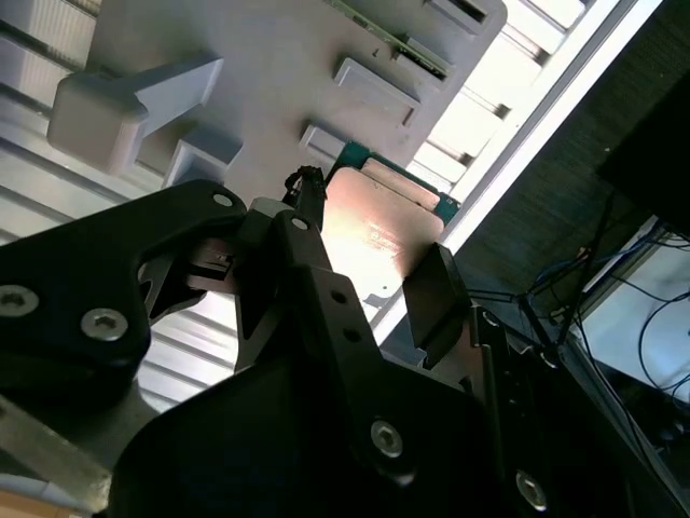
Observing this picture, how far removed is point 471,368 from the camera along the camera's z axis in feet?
0.334

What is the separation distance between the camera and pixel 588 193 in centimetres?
119.0

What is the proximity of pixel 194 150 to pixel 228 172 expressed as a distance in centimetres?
4.8

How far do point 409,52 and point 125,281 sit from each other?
0.740 feet

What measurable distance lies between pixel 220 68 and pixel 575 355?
111.8cm

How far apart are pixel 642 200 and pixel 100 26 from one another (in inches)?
44.87

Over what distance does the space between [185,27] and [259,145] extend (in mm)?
83

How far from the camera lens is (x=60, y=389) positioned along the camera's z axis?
0.061 metres

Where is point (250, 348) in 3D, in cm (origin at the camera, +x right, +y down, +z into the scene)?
(-2.2, 2.2, 10.0)

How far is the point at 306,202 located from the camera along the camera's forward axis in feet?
0.434

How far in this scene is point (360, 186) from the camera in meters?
0.142

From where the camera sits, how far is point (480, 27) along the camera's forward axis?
0.780 feet

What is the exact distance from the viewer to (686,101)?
1.001m

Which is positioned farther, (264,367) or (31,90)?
(31,90)

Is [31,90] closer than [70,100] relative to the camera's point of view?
No

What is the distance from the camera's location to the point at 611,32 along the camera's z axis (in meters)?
0.264

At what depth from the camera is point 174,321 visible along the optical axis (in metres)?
0.389

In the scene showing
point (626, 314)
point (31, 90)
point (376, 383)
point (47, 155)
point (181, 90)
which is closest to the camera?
point (376, 383)

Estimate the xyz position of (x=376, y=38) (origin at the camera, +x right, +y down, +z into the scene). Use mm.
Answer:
(21, -135, 263)

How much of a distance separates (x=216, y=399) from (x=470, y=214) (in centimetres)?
29.4

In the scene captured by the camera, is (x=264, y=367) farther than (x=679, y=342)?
No

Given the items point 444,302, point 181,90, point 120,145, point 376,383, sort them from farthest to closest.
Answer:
1. point 181,90
2. point 120,145
3. point 444,302
4. point 376,383

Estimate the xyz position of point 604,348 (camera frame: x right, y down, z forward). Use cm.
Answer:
(80.2, 28.4, 130.2)
